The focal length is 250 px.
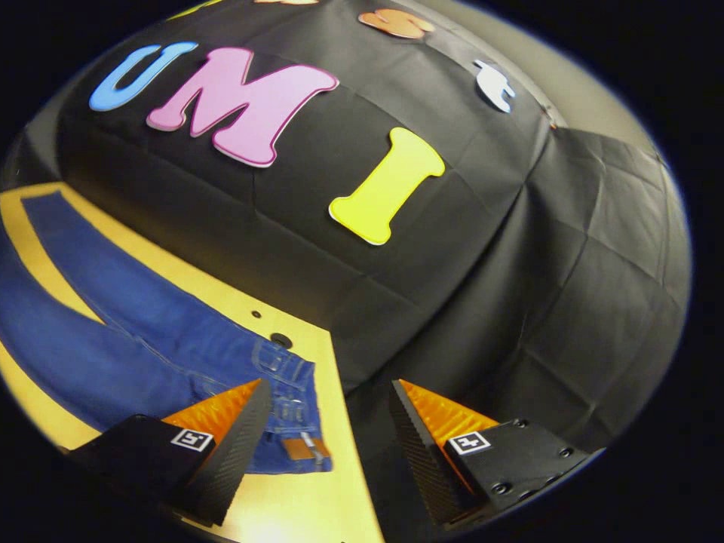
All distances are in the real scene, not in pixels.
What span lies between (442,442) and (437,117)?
0.676 metres

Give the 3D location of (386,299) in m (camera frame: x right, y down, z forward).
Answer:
(0.071, 0.091, 0.679)

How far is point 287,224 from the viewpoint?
0.500 meters

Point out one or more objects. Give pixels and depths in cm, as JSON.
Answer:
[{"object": "waist", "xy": [291, 385], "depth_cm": 39.0}]

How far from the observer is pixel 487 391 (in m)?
0.705

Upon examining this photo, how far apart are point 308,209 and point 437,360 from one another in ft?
2.073

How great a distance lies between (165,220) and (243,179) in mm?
222

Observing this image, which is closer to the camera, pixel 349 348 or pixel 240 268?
pixel 240 268

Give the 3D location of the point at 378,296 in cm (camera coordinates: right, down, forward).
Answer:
(4.6, 7.7, 66.3)

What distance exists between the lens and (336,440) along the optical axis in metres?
0.326

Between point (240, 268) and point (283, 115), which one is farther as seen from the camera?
point (240, 268)

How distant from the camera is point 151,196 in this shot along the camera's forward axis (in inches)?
14.31

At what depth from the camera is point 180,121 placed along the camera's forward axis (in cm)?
29.5

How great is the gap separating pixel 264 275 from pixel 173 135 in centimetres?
45.1

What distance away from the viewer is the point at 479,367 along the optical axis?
695 millimetres

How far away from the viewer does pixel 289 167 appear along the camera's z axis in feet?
1.435

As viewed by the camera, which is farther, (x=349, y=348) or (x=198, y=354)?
(x=349, y=348)

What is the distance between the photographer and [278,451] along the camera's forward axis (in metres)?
0.221
